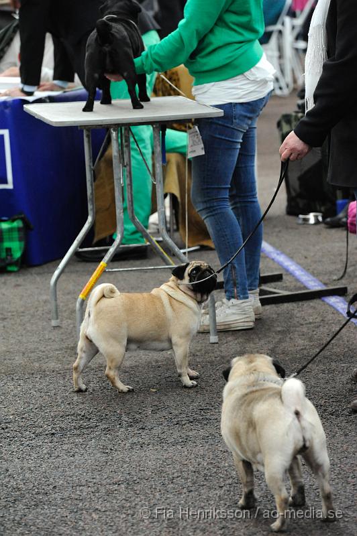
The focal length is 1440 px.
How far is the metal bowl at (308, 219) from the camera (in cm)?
1214.3
